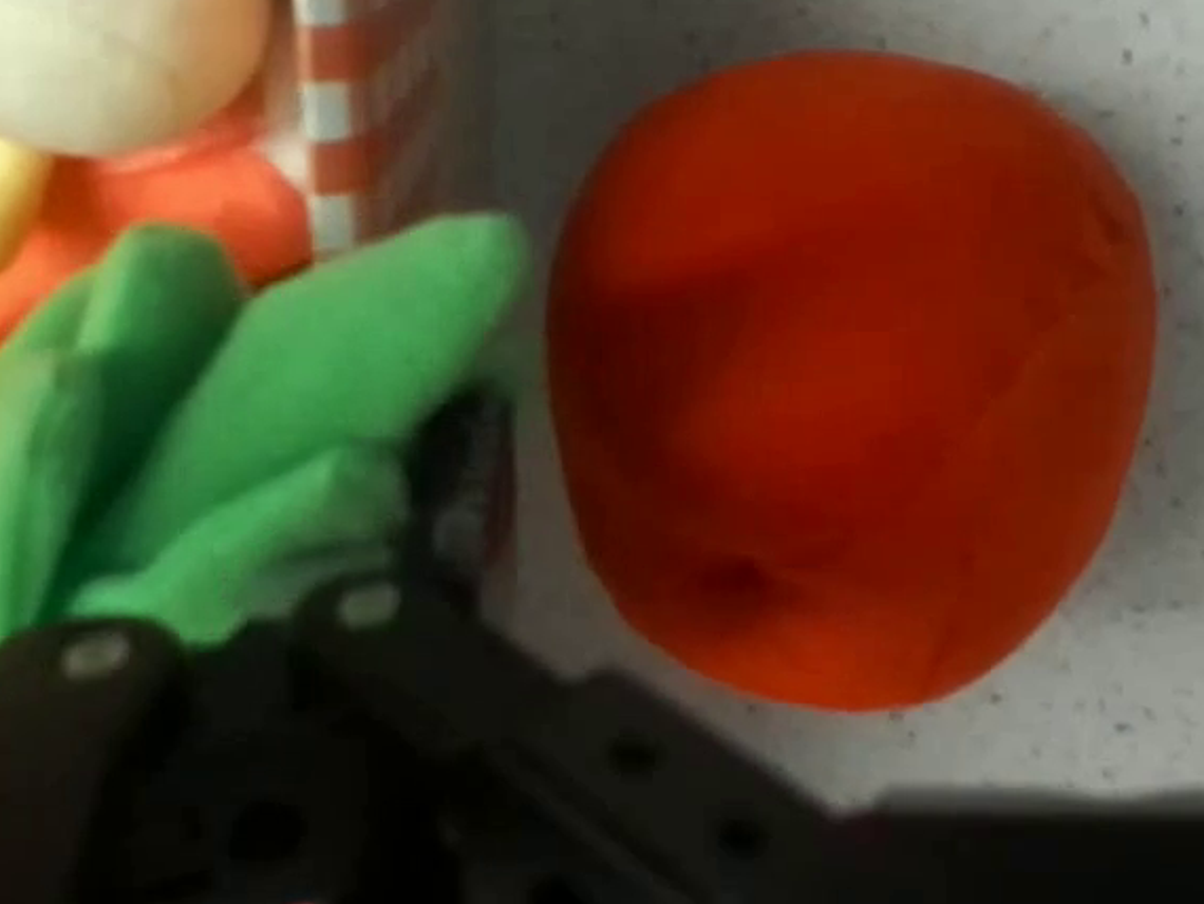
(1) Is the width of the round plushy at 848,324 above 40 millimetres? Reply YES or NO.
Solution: YES
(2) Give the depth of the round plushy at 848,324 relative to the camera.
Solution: 16.2 centimetres
